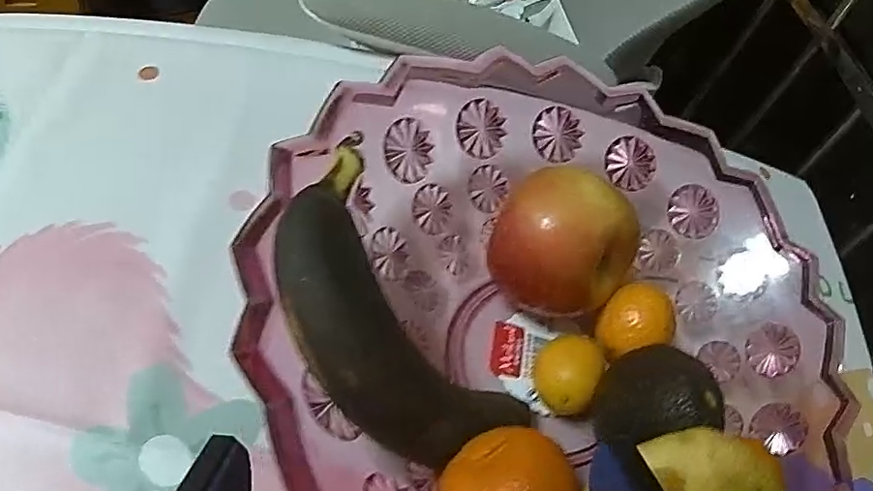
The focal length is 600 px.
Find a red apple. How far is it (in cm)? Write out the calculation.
Location: (563, 238)
Opposite edges: (540, 314), (588, 169)
Size in the image = √((588 − 540)² + (314 − 169)²) = 153 px
Physical size ≈ 6.6 cm
Distance = focal length × physical size ÷ size in the image = 600 × 6.6 ÷ 153 = 25.9 cm
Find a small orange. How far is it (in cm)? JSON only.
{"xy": [510, 487], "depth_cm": 17.3}
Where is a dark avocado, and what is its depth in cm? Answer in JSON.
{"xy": [655, 391], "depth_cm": 19.6}
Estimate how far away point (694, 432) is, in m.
0.161
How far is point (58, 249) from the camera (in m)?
0.244
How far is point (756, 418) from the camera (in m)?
0.246
